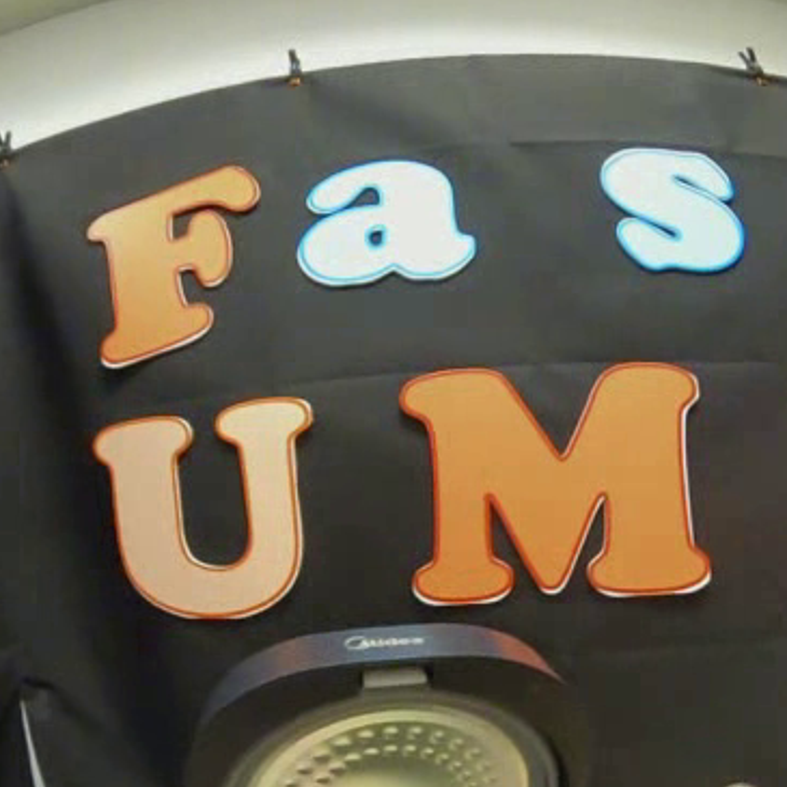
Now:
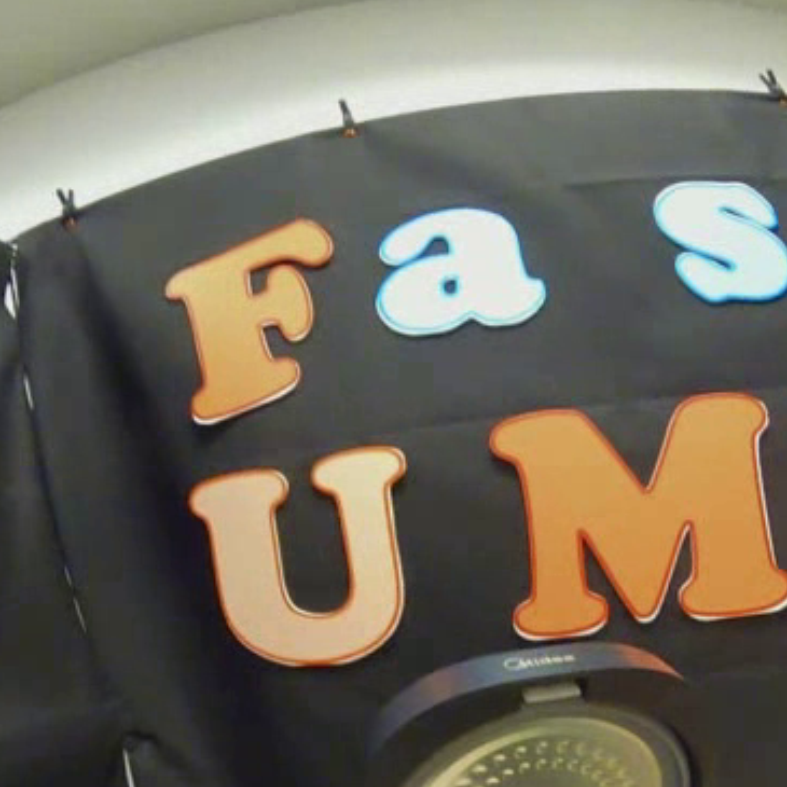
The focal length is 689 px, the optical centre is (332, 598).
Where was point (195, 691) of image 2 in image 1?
[94, 638]
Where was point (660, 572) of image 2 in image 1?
[570, 543]
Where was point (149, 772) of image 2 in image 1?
[46, 722]
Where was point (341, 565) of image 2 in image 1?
[241, 517]
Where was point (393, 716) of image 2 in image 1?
[225, 693]
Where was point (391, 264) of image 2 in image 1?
[318, 212]
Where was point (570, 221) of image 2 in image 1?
[510, 178]
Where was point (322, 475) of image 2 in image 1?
[226, 424]
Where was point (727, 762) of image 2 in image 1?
[615, 752]
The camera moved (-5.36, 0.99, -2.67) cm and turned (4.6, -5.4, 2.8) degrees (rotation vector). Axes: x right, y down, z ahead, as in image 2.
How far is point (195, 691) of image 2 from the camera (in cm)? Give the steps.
In image 1: (94, 638)
Lens distortion: too large to triangulate
Depth ~ 108.5 cm
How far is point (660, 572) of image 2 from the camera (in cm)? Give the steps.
In image 1: (570, 543)
Lens distortion: too large to triangulate
Depth ~ 78.7 cm
